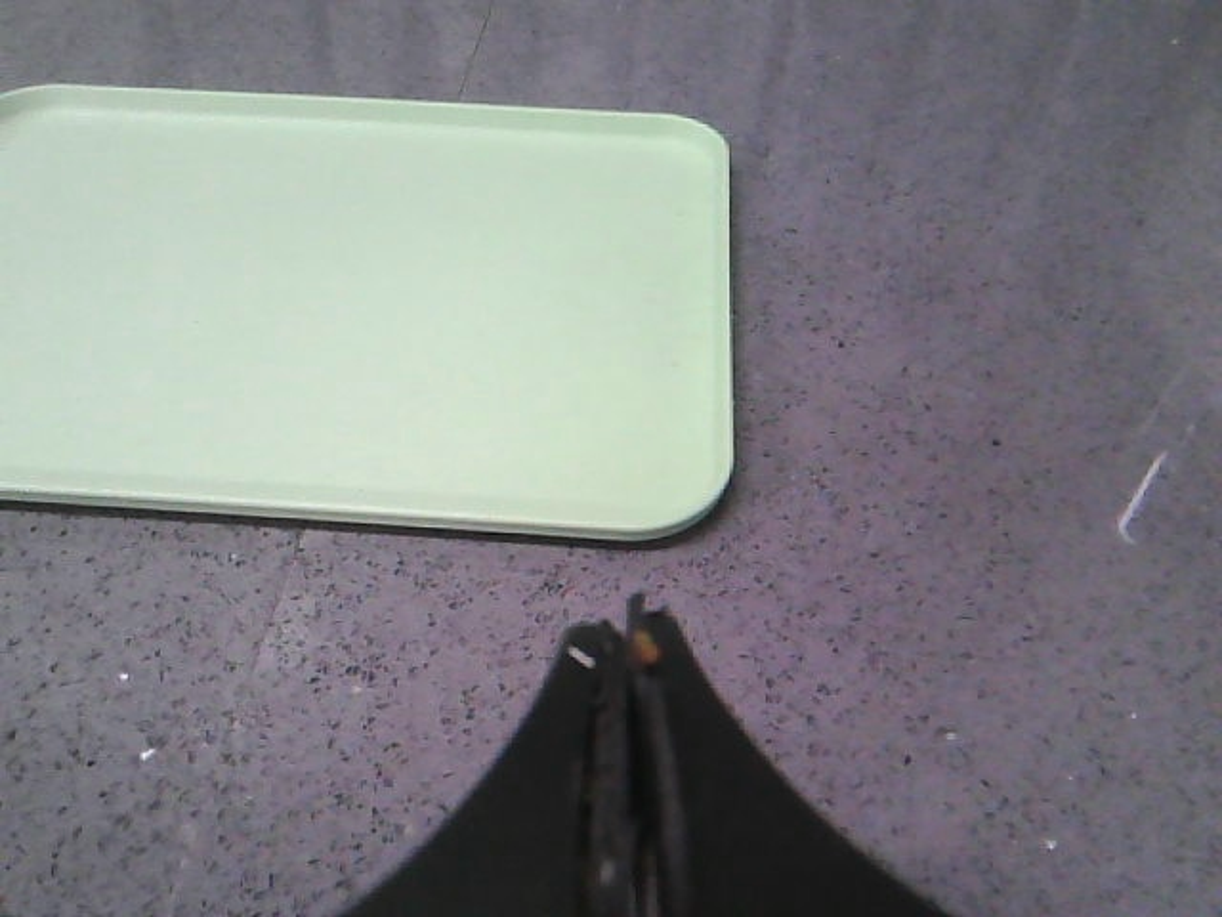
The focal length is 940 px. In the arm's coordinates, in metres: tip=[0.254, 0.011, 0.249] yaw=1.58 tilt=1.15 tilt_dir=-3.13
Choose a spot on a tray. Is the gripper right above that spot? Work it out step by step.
Tray: at (350, 310)
Spot straight below the gripper: below the picture
Gap right in the picture ≈ -0.110 m
Gap up in the picture ≈ 0.247 m
Picture right, in the arm's axes = (cos(yaw), sin(yaw)) = (cos(1.58), sin(1.58)) = (-0.009, 1.000)
Picture up, in the arm's axes = (-sin(yaw), cos(yaw)) = (-1.000, -0.009)
Move = gap right · picture right + gap up · picture up = -0.110 · (-0.009, 1.000) + 0.247 · (-1.000, -0.009) = (-0.246, -0.112) m
New position = tip + move = (0.254, 0.011) + (-0.246, -0.112) = (0.008, -0.101) m
Length of the move = √((-0.246)² + (-0.112)²) = 0.270 m
Lined up (within 0.02 m)? 0.270 ≥ 0.02, so no
